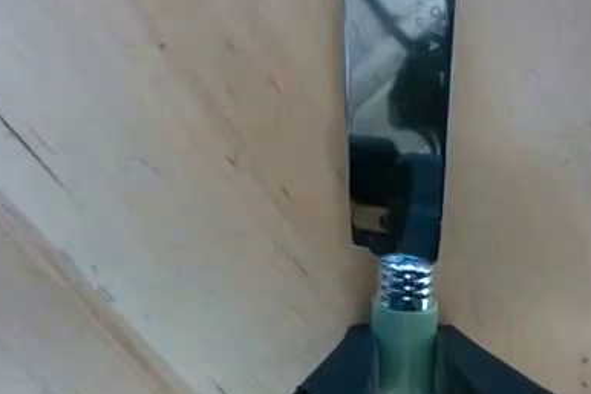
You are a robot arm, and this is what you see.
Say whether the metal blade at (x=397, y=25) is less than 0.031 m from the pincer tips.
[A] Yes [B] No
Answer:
B
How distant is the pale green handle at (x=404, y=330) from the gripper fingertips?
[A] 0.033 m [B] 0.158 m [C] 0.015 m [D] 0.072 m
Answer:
C
